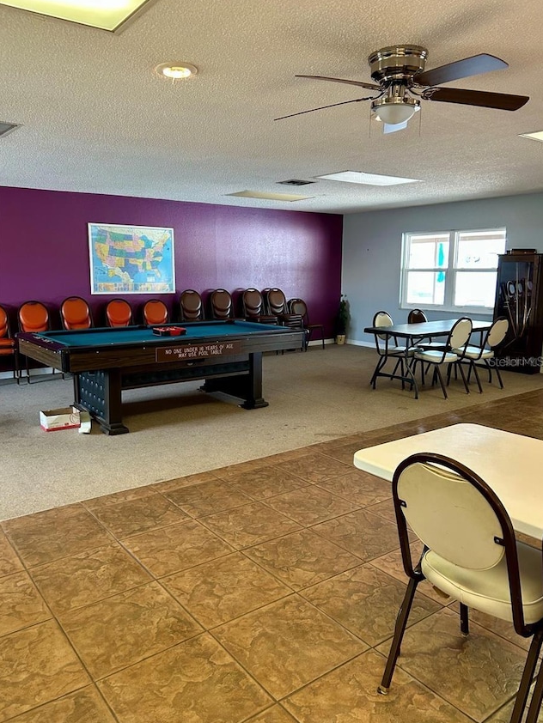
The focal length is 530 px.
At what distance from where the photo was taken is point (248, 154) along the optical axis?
15.9 ft

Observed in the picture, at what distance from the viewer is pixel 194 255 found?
27.4 feet

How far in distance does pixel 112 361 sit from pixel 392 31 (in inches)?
123

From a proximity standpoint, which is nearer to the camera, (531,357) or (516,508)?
(516,508)

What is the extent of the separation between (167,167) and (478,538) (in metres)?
4.88

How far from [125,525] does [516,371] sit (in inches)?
251

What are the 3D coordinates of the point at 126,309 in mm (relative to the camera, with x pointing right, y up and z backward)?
(-2035, 731, -7503)

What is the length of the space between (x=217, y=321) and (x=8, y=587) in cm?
442

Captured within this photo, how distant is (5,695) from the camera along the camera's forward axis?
5.86 ft

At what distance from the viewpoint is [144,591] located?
2.38 metres

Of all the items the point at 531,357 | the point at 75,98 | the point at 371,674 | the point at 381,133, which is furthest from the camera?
the point at 531,357

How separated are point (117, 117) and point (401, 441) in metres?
2.97

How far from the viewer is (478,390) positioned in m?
6.46

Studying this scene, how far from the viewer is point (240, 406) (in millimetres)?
5582

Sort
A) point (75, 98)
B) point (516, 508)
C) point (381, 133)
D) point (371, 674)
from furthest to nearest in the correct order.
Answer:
point (381, 133) > point (75, 98) > point (371, 674) > point (516, 508)

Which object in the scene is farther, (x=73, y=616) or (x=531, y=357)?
(x=531, y=357)

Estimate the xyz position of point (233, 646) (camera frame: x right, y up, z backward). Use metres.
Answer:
(-0.15, -1.08, -2.03)

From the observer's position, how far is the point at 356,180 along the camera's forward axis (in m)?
6.37

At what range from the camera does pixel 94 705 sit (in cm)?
174

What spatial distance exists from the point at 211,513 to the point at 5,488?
1432mm

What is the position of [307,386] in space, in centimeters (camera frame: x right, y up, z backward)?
(43, -31, -650)

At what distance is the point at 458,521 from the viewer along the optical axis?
152 cm

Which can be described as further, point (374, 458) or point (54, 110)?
point (54, 110)
